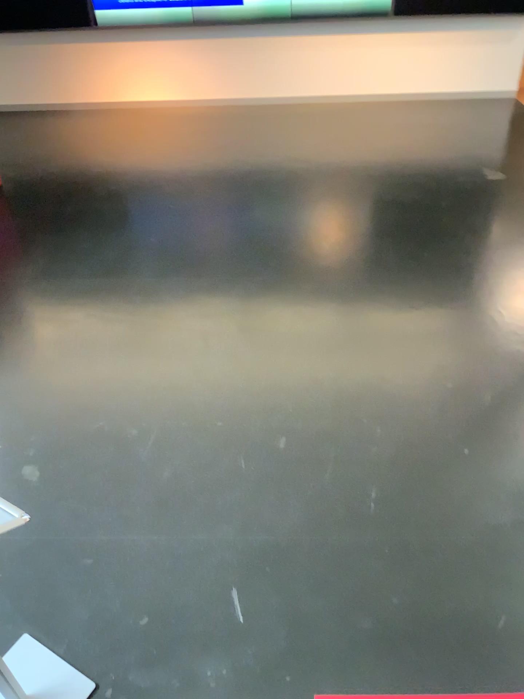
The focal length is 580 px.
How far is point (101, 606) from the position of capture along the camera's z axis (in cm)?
206

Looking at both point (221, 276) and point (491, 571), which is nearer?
point (491, 571)

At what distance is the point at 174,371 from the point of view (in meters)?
3.06

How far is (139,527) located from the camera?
7.58ft

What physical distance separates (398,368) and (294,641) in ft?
4.97

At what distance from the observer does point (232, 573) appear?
84.3 inches

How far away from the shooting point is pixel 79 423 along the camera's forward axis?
9.09 ft

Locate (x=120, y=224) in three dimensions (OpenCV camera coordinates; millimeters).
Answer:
(-1094, -918, 4504)

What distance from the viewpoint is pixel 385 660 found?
1883mm

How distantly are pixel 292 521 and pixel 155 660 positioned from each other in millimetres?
705

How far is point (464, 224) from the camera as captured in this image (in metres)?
4.32

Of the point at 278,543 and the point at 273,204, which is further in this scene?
the point at 273,204

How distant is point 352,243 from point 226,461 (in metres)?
2.12

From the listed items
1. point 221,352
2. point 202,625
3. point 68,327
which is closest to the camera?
point 202,625

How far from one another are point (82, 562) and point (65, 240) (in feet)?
9.11

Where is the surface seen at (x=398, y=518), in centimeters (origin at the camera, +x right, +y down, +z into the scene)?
(55, 70, 230)

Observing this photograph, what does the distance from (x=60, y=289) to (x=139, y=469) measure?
66.3 inches

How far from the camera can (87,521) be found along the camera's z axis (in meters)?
2.33

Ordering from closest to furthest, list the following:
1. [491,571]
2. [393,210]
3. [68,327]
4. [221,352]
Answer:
[491,571]
[221,352]
[68,327]
[393,210]

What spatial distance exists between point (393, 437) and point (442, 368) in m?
0.57

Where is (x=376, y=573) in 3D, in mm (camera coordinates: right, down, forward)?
(425, 848, 2125)

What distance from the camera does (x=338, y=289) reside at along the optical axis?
11.9 ft

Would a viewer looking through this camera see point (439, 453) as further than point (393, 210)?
No
